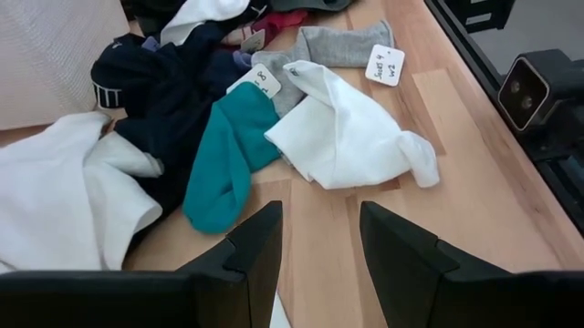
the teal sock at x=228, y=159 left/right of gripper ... left
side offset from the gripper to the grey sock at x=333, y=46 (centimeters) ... right: 3.2
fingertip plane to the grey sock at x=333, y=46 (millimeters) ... 262
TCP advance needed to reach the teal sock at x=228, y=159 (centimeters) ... 14.8
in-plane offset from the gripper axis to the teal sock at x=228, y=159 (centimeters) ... left: 6.8 / down: 2.7
